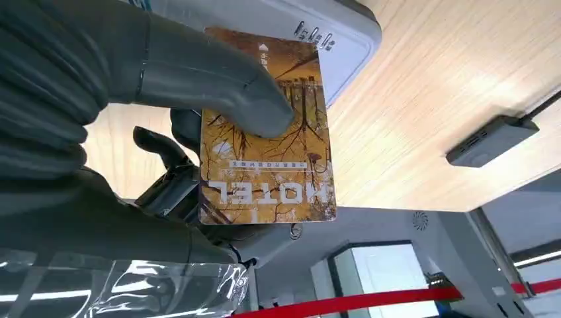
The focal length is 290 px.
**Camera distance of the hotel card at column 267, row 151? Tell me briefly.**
It's roughly 11.3 cm from the lens.

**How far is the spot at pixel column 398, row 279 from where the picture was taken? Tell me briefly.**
Roughly 335.5 cm.

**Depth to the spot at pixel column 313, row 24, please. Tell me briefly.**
Approximately 13.3 cm.

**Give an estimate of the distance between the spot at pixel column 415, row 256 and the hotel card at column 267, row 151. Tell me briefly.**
About 407.7 cm.

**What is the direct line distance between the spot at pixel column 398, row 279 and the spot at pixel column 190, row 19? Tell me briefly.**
Approximately 381.8 cm.

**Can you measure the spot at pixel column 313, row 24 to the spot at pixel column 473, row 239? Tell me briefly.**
I'd say 144.5 cm.

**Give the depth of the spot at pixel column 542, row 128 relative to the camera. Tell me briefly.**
About 28.4 cm from the camera.

